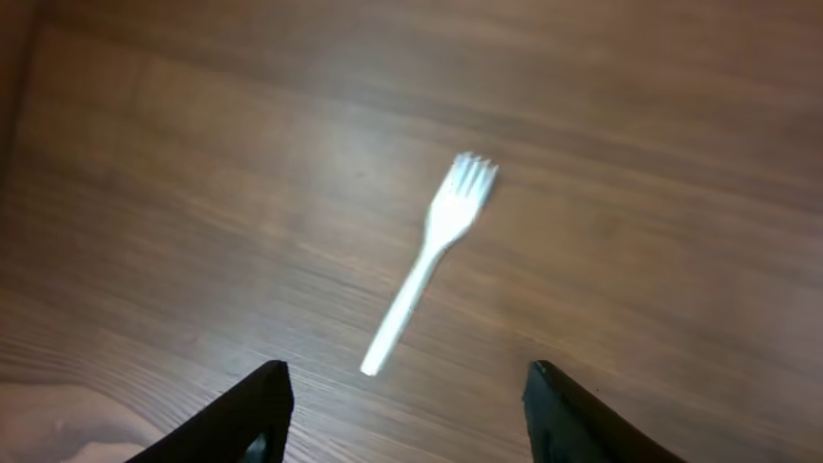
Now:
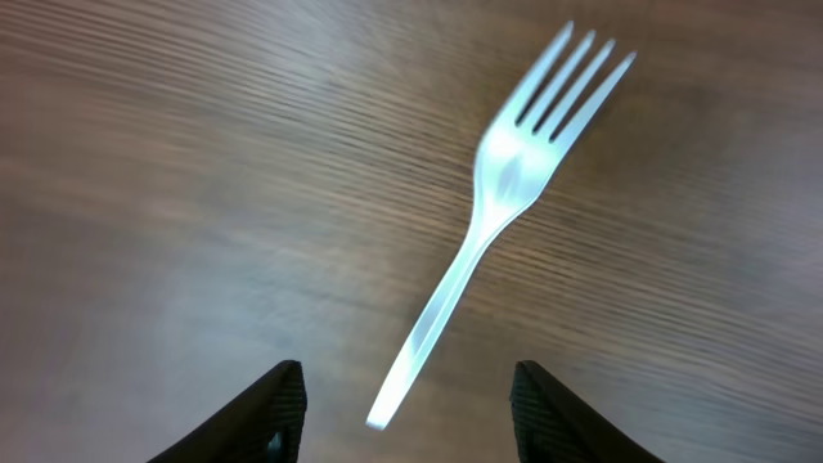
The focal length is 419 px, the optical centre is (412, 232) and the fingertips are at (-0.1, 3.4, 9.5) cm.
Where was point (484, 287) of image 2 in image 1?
[434, 285]
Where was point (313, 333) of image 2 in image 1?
[334, 306]
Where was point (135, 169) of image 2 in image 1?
[261, 207]
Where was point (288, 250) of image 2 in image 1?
[328, 255]
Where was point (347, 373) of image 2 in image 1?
[350, 333]
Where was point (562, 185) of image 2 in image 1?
[478, 231]
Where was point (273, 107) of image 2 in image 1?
[332, 182]
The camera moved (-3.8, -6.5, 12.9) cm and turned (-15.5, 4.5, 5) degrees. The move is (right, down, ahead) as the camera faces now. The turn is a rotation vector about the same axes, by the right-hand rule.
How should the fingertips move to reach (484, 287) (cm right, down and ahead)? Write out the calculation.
Same point in image 1: (434, 285)
Lens distortion: small
Without the rotation = (434, 285) rotated by (15.5, -4.5, -5) degrees = (400, 170)
Parallax in y = 170 - 287 = -117 px
Pixels from centre = 170 - 232 = -62 px
Depth = (focal length × move down - pixels from centre × move ahead) / parallax = (419 × (-6.5) - (-62) × 12.9) / (-117) = (-2723.5 - (-799.8)) / (-117) = -1923.7 / (-117) = 16.4 cm
Right of the camera = (x - centre x) × depth / focal length = (484 - 412) × 16.4 / 419 = 2.8 cm
Down from the camera = (y - centre y) × depth / focal length = (287 - 232) × 16.4 / 419 = 2.2 cm
From the fingertips = (right, down, depth) - fingertips = (2.8, 2.2, 16.4) - (-0.1, 3.4, 9.5) = (2.9, -1.2, 6.9) cm
Between the fingers? no
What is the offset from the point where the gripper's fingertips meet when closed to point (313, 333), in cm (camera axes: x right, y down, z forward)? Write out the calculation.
Same point in image 1: (334, 306)
Lens distortion: small
Without the rotation = (334, 306) rotated by (15.5, -4.5, -5) degrees = (302, 200)
Parallax in y = 200 - 333 = -133 px
Pixels from centre = 200 - 232 = -32 px
Depth = (focal length × move down - pixels from centre × move ahead) / parallax = (419 × (-6.5) - (-32) × 12.9) / (-133) = (-2723.5 - (-412.8)) / (-133) = -2310.7 / (-133) = 17.4 cm
Right of the camera = (x - centre x) × depth / focal length = (313 - 412) × 17.4 / 419 = -4.1 cm
Down from the camera = (y - centre y) × depth / focal length = (333 - 232) × 17.4 / 419 = 4.2 cm
From the fingertips = (right, down, depth) - fingertips = (-4.1, 4.2, 17.4) - (-0.1, 3.4, 9.5) = (-4.0, 0.8, 7.9) cm
Between the fingers? no
